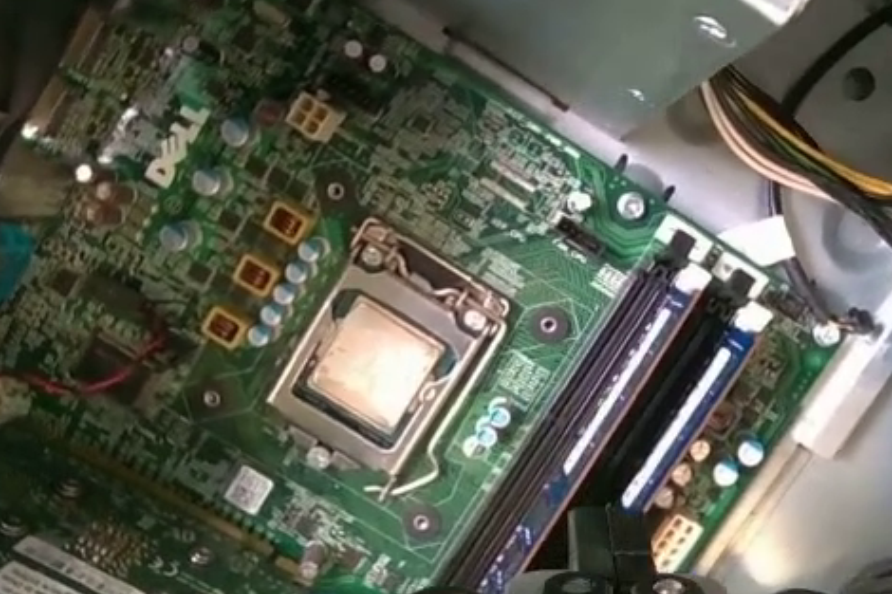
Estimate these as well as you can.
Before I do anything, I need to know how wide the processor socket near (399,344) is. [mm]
50

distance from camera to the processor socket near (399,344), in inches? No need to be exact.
9

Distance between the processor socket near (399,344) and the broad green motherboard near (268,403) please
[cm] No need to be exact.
5

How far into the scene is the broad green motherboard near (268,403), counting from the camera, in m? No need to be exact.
0.23

